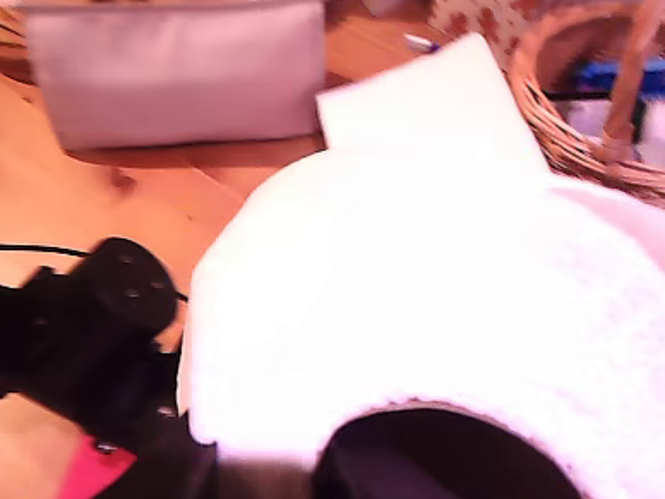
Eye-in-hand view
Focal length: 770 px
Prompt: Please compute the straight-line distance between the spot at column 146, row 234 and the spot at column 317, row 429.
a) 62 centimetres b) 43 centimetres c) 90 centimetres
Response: a)

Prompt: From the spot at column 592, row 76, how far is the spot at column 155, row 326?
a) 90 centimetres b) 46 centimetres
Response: b)

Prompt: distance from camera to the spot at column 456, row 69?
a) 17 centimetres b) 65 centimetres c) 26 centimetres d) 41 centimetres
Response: b)

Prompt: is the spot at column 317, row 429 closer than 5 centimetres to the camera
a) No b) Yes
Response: a)

